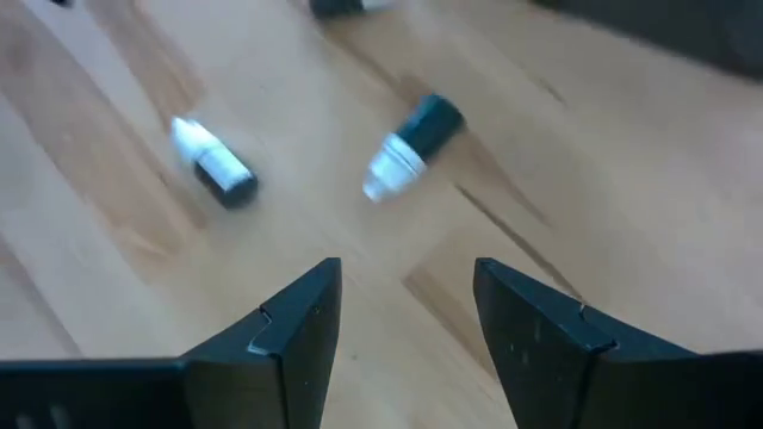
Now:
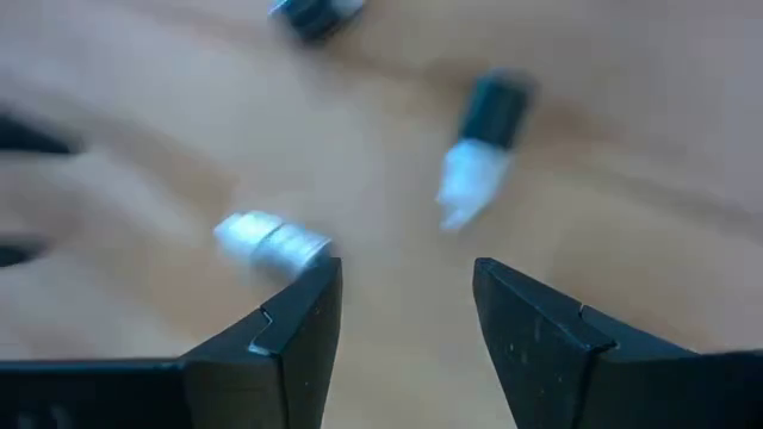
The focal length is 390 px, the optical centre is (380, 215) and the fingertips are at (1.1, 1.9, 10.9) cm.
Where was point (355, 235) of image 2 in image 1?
[285, 178]
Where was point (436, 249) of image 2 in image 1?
[348, 214]
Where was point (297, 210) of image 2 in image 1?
[244, 138]
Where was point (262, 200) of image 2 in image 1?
[219, 118]
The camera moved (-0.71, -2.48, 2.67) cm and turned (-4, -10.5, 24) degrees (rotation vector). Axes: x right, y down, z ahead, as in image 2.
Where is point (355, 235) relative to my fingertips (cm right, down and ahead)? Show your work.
Match in image 1: (285, 178)
Lens distortion: small
Without the rotation = (285, 178) rotated by (4, 10.5, -24) degrees = (344, 179)
Shift in y = 179 − 235 = -56 px
Pixels from centre = 179 − 215 = -36 px
Depth = (focal length × move down − pixels from centre × move ahead) ÷ shift = (390 × (-2.48) − (-36) × 2.67) ÷ (-56) = (-967.2 − (-96.12)) ÷ (-56) = -871.08 ÷ (-56) = 15.6 cm
Right of the camera = (x − centre x) × depth ÷ focal length = (355 − 380) × 15.6 ÷ 390 = -1.0 cm
Down from the camera = (y − centre y) × depth ÷ focal length = (235 − 215) × 15.6 ÷ 390 = 0.8 cm
From the fingertips = (right, down, depth) − fingertips = (-1.0, 0.8, 15.6) − (1.1, 1.9, 10.9) = (-2.1, -1.1, 4.7) cm
Between the fingers? no
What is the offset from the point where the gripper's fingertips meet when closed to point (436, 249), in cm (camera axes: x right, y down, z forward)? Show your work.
Match in image 1: (348, 214)
Lens distortion: small
Without the rotation = (348, 214) rotated by (4, 10.5, -24) degrees = (414, 186)
Shift in y = 186 − 249 = -63 px
Pixels from centre = 186 − 215 = -29 px
Depth = (focal length × move down − pixels from centre × move ahead) ÷ shift = (390 × (-2.48) − (-29) × 2.67) ÷ (-63) = (-967.2 − (-77.43)) ÷ (-63) = -889.77 ÷ (-63) = 14.1 cm
Right of the camera = (x − centre x) × depth ÷ focal length = (436 − 380) × 14.1 ÷ 390 = 2.0 cm
Down from the camera = (y − centre y) × depth ÷ focal length = (249 − 215) × 14.1 ÷ 390 = 1.2 cm
From the fingertips = (right, down, depth) − fingertips = (2.0, 1.2, 14.1) − (1.1, 1.9, 10.9) = (0.9, -0.7, 3.2) cm
Between the fingers? no
